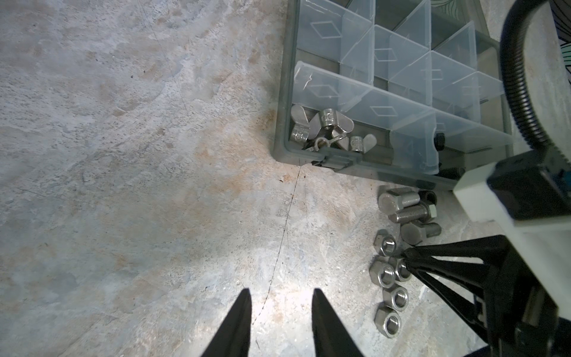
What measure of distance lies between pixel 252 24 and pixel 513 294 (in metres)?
0.316

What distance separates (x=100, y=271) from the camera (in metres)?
0.152

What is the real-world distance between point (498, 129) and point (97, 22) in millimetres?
454

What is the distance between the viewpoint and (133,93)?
17.3 centimetres

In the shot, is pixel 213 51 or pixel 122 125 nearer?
pixel 122 125

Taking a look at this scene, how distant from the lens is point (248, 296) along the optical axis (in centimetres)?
8.9

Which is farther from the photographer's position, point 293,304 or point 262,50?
point 262,50

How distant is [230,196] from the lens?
0.187 metres

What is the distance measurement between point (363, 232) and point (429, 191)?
0.347ft

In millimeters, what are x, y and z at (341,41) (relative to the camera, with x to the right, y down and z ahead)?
(64, -140, 213)

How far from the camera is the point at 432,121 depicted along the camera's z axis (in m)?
0.198

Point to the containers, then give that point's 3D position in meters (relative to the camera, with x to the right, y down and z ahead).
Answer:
(386, 102), at (0.102, -0.073, 0.195)

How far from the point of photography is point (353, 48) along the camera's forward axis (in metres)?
0.212

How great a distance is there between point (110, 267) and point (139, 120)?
11.3 centimetres

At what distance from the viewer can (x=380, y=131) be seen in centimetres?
24.7

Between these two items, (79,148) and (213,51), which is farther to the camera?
(213,51)

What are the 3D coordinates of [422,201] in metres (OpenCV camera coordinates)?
(0.168, 0.021, 0.240)

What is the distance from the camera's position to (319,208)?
0.213 meters
